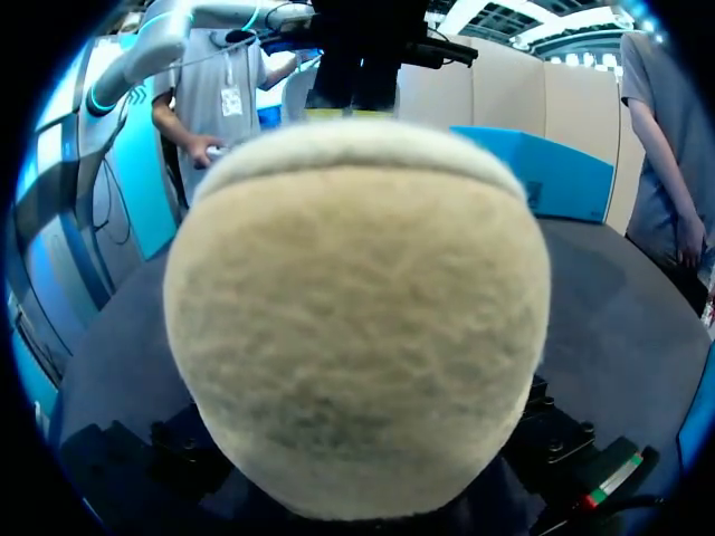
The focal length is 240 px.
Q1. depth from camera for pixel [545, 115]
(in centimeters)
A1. 136.2

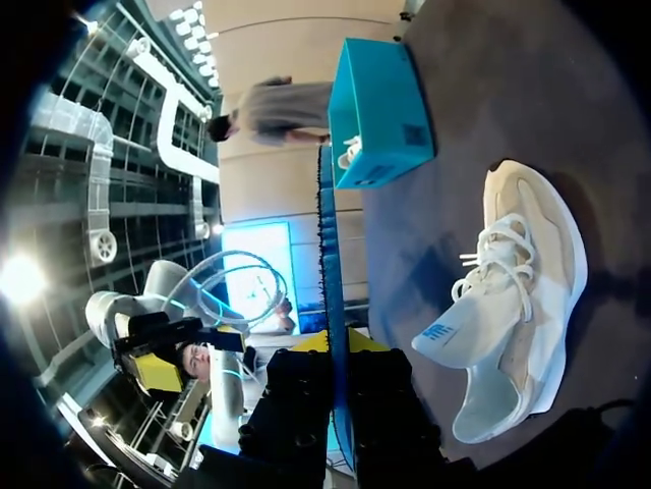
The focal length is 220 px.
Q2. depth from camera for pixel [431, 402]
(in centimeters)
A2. 38.9

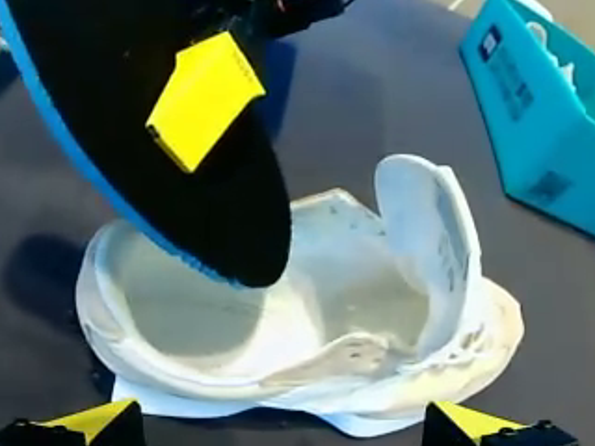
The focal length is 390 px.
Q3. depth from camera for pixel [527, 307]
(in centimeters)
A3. 32.3

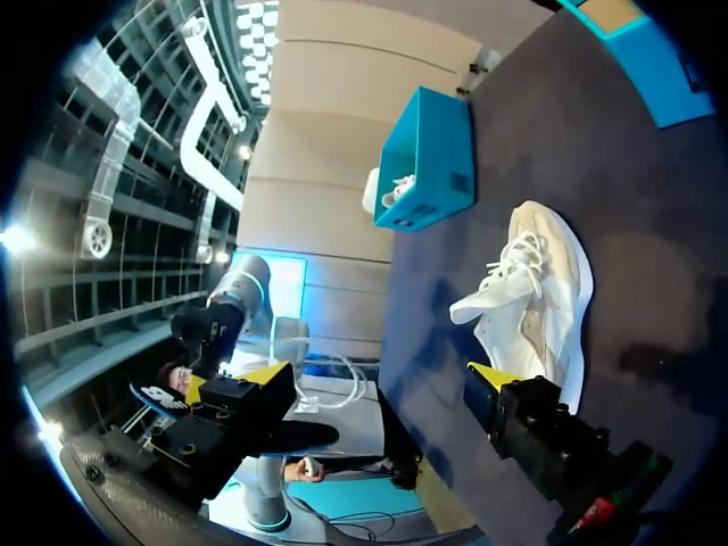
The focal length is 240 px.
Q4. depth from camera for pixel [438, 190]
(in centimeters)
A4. 44.1

